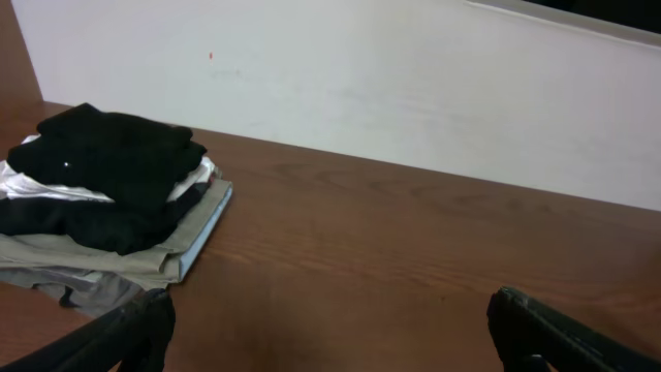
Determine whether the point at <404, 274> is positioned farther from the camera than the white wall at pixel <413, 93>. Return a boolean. False
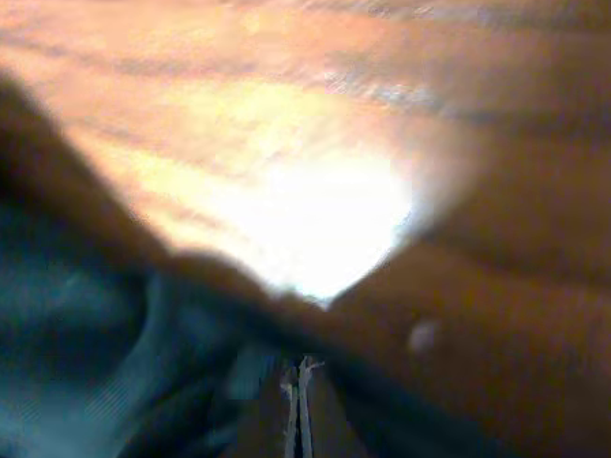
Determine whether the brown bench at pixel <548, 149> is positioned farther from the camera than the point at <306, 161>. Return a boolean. False
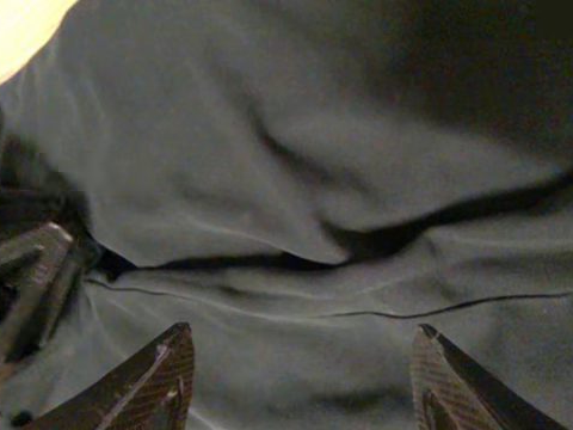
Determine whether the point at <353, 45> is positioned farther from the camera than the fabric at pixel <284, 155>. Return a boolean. False
